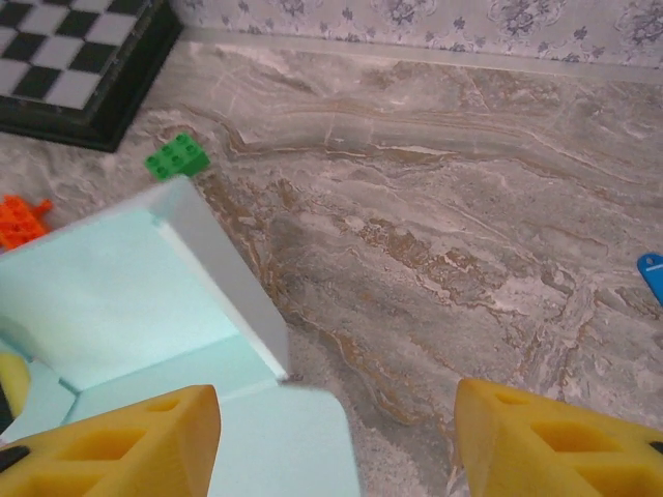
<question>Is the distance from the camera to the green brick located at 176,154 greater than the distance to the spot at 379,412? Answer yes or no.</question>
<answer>Yes.</answer>
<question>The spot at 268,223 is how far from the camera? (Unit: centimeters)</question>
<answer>35.3 cm.</answer>
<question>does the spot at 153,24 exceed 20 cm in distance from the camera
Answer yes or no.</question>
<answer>Yes.</answer>
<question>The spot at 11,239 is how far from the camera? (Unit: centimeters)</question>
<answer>34.5 cm.</answer>
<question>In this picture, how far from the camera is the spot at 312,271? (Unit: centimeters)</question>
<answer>33.3 cm.</answer>
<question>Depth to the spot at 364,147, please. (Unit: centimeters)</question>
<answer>37.6 cm.</answer>
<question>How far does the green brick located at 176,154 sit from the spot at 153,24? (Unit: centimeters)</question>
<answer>16.4 cm.</answer>
